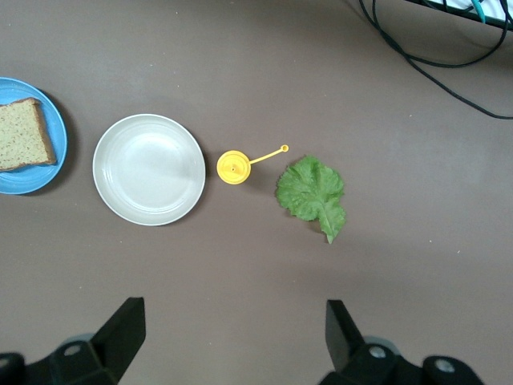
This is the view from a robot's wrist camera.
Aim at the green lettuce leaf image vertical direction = up
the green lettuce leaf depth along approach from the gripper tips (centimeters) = 41.9
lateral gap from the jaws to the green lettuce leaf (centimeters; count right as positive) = 11.2
